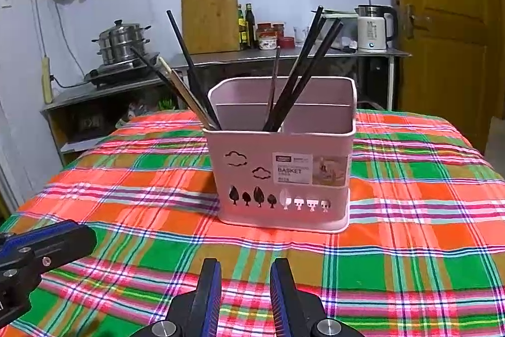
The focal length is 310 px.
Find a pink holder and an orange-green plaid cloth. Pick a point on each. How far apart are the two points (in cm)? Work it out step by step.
Pink holder: at (285, 178), depth ≈ 30.1 cm
Orange-green plaid cloth: at (443, 258), depth ≈ 25.3 cm
Gap in the image plane ≈ 17.2 cm
Depth gap = 30.1 − 25.3 = 4.8 cm
Total distance = √(gap in the image plane² + depth gap²) = √(17.2² + 4.8²) = 17.9 cm
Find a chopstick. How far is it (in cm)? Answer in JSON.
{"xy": [201, 98], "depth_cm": 31.1}
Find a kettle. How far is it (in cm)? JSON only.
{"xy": [372, 18], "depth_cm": 119.8}
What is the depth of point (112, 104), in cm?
148.8
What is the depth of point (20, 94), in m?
1.12
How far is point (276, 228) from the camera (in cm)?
33.0
